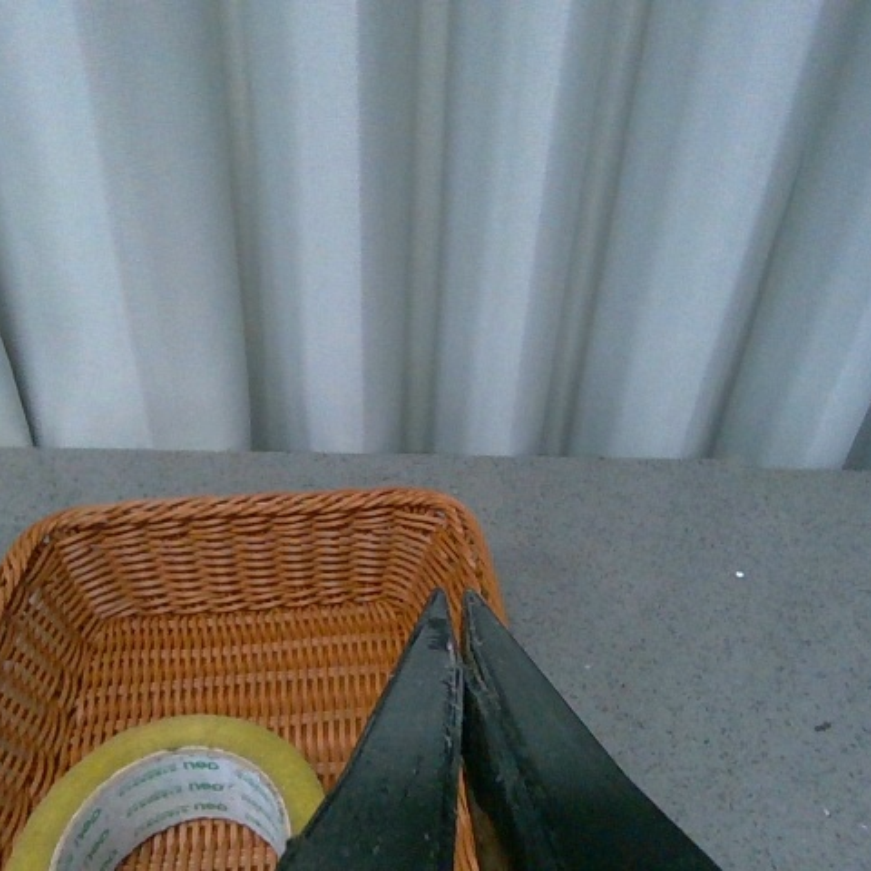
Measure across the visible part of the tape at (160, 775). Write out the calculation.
Actual span ≈ 9.8 cm
Opposite edges: (40, 802), (317, 778)
Span in pixels = √((317 - 40)² + (802 - 778)²) = 278 px
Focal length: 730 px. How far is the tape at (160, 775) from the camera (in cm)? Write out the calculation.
Depth = focal length × actual span / span in pixels = 730 × 9.8 / 278 = 25.7 cm
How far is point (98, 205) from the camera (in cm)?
44.7
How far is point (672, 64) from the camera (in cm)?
43.7
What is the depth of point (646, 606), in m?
0.43
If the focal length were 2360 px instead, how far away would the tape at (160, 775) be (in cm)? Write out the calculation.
Depth = focal length × actual span / span in pixels = 2360 × 9.8 / 278 = 83.2 cm
